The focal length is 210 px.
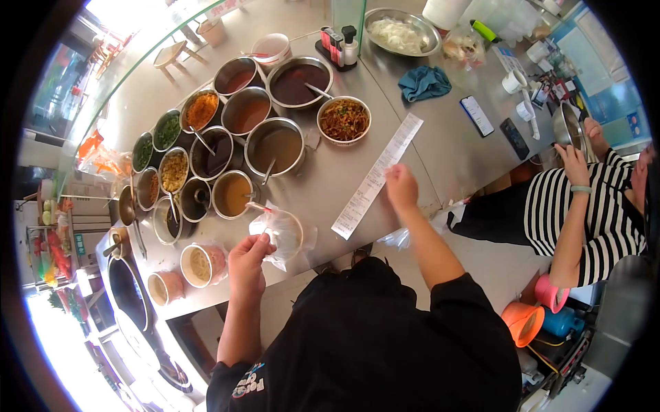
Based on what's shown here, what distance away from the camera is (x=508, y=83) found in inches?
21.65

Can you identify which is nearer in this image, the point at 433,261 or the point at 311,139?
the point at 433,261

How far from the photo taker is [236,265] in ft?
1.041

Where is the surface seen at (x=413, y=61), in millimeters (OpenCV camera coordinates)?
(310, -608, 658)

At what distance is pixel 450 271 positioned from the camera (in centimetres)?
36.2

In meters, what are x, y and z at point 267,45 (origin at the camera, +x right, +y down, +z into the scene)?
(-0.219, -0.527, 0.494)

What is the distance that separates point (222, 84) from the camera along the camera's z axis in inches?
21.09

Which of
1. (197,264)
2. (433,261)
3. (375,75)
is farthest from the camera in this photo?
(375,75)

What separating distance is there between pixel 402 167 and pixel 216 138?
0.560 m

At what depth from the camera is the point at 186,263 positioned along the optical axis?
513 mm

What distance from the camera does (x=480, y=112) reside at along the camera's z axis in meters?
0.568

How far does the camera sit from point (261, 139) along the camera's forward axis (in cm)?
53.1

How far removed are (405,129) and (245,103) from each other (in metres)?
0.498

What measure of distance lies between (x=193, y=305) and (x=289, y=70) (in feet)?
2.968

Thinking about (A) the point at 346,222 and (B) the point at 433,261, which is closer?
(B) the point at 433,261

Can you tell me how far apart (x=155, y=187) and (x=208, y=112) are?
354 mm

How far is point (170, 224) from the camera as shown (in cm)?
55.9

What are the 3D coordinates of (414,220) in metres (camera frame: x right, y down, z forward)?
(0.167, 0.019, 0.433)

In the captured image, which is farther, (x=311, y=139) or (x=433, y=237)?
(x=311, y=139)

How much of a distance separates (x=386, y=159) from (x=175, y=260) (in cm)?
79.0

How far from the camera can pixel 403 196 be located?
1.512ft

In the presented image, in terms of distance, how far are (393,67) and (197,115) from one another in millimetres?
743

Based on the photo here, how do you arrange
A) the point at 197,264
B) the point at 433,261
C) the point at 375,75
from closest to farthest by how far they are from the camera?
1. the point at 433,261
2. the point at 197,264
3. the point at 375,75
